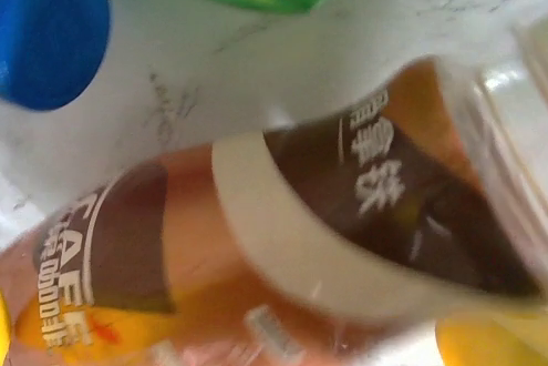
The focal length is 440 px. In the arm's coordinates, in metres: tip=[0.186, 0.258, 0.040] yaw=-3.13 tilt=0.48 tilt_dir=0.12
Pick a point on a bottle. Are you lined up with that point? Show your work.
Bottle: at (233, 271)
Spot straight below the gripper: (223, 312)
Gap right in the picture: about 0.008 m
Gap up in the picture: about 0.027 m
Picture right, in the arm's axes = (cos(yaw), sin(yaw)) = (cos(-3.13), sin(-3.13)) = (-1.000, -0.012)
Picture up, in the arm's axes = (-sin(yaw), cos(yaw)) = (0.012, -1.000)
Move = gap right * picture right + gap up * picture up = 0.008 * (-1.000, -0.012) + 0.027 * (0.012, -1.000) = (-0.008, -0.027) m
New position = tip + move = (0.186, 0.258) + (-0.008, -0.027) = (0.178, 0.231) m
Length of the move = sqrt((-0.008)^2 + (-0.027)^2) = 0.028 m
Lined up (within 0.02 m)? 0.028 >= 0.02, so no
